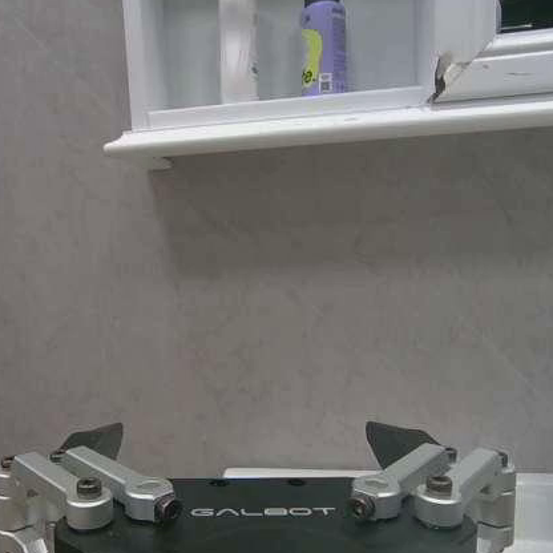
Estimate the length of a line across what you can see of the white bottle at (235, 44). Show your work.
Actual size ≈ 3.3 cm
Edge pixels: (221, 45), (256, 44)
Size in pixels = sqrt((256 - 221)^2 + (45 - 44)^2) = 35 px
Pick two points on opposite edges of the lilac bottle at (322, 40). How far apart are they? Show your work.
Actual size ≈ 3.9 cm
Edge pixels: (304, 41), (345, 40)
Size in pixels = sqrt((345 - 304)^2 + (41 - 40)^2) = 41 px
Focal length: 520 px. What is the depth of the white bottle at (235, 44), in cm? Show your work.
Depth = focal length * actual size / size in pixels = 520 * 3.3 / 35 = 49.0 cm
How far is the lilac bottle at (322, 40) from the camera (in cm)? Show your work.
Depth = focal length * actual size / size in pixels = 520 * 3.9 / 41 = 49.5 cm
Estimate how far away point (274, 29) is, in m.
0.549
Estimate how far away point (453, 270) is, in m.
0.555
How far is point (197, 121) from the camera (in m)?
0.483
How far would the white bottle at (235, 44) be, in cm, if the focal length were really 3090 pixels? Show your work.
Depth = focal length * actual size / size in pixels = 3090 * 3.3 / 35 = 291.3 cm
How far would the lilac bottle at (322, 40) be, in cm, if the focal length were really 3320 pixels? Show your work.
Depth = focal length * actual size / size in pixels = 3320 * 3.9 / 41 = 315.8 cm
